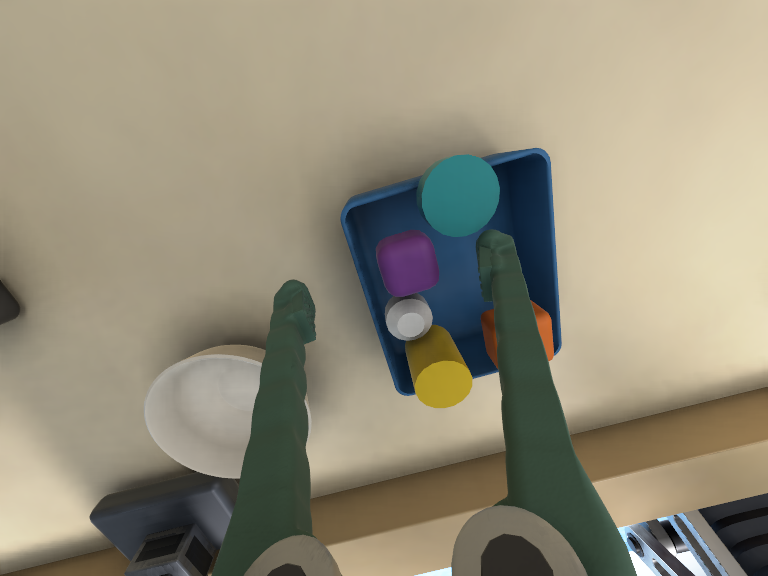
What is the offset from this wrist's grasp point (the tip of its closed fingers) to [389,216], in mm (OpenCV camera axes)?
(0, -44, 45)

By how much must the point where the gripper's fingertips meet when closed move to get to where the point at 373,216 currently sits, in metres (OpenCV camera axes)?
(-0.012, -0.044, 0.044)

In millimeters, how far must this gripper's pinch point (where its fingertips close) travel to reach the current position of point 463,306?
100

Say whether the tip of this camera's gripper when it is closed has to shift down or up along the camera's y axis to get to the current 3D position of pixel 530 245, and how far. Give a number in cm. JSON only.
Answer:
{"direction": "up", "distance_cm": 2.1}

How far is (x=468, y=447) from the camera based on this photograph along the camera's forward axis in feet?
1.025

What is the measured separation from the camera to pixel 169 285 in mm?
229

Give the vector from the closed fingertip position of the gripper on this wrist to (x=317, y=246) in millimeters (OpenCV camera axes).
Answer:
(-55, -23, 52)

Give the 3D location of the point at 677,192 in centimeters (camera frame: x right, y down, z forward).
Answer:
(22.6, -7.3, 22.9)

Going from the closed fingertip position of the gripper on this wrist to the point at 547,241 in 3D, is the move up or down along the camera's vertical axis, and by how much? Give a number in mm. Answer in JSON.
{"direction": "up", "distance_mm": 21}

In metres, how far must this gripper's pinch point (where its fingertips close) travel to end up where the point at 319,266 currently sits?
0.080

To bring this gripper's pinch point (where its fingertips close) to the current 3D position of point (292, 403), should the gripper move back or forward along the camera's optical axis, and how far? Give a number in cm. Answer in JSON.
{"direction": "back", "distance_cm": 8.5}

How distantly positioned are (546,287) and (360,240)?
13.3cm

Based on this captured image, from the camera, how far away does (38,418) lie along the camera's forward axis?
0.867ft

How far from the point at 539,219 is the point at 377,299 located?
0.125 meters

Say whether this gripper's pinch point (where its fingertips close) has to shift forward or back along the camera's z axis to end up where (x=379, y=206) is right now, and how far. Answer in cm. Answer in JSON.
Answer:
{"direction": "forward", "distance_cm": 4.1}

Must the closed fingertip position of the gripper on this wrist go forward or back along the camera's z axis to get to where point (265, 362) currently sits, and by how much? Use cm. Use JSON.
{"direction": "back", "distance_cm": 6.4}

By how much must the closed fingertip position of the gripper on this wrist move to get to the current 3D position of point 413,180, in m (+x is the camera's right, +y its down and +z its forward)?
(0.014, -0.058, 0.010)

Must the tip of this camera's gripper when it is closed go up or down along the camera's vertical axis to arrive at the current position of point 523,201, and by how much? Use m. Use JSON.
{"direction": "up", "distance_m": 0.050}

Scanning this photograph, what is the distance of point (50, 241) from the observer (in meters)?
0.211

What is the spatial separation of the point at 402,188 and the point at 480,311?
136 mm
